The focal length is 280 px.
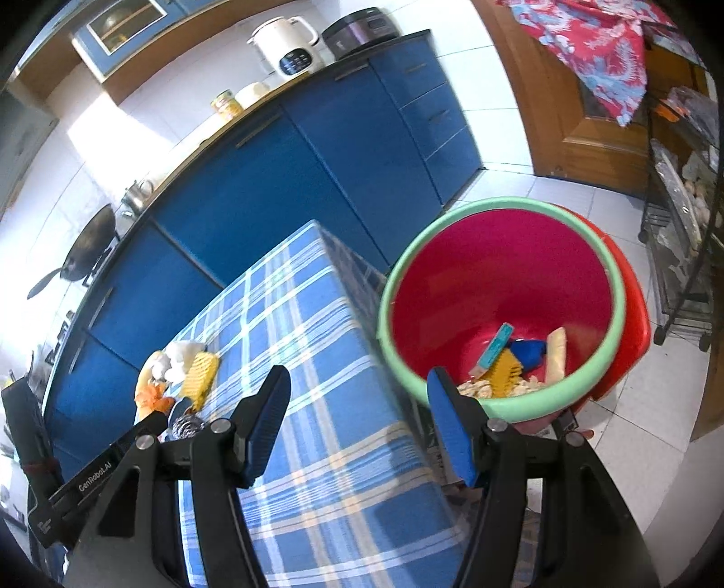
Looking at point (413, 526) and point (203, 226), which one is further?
point (203, 226)

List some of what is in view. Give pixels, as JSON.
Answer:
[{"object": "wire rack", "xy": [683, 225]}]

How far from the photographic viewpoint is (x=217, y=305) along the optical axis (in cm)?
47.0

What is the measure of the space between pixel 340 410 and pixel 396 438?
0.181 ft

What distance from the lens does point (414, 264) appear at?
0.316m

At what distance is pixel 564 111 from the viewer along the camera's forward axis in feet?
2.119

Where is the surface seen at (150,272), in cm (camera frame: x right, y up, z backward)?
(-55.8, 7.1, -58.1)

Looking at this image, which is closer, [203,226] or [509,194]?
[203,226]

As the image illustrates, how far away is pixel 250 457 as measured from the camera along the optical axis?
6.7 cm

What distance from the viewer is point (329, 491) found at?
16.8 centimetres

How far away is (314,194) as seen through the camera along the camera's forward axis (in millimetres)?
794

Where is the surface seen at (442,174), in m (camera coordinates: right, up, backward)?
(0.356, 0.536, -1.076)

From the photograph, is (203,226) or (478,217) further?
(203,226)

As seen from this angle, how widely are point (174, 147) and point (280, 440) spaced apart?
1.216m

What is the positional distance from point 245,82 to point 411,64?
733mm

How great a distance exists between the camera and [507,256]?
318 millimetres

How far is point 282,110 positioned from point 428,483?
0.855 meters

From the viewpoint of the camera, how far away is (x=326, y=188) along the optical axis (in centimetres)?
80.7
